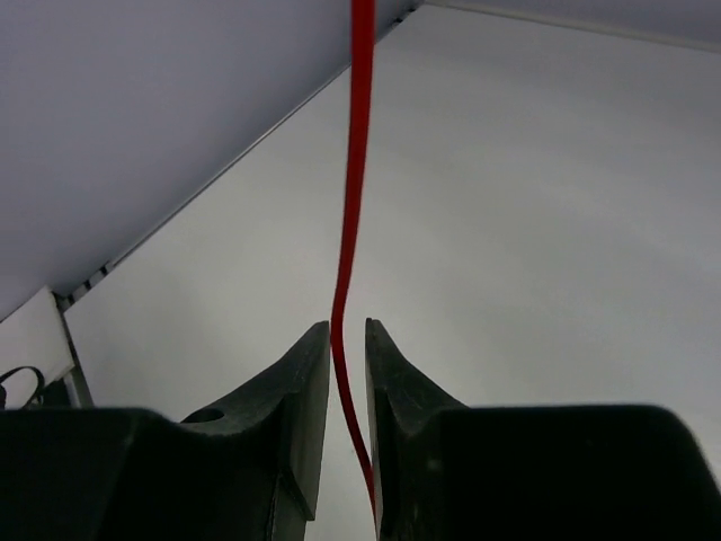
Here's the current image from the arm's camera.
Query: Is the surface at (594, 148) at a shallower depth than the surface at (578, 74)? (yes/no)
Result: Yes.
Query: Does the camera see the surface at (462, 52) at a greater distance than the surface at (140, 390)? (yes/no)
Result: Yes.
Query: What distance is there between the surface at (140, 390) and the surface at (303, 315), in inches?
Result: 7.6
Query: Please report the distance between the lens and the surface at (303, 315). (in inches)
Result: 17.0
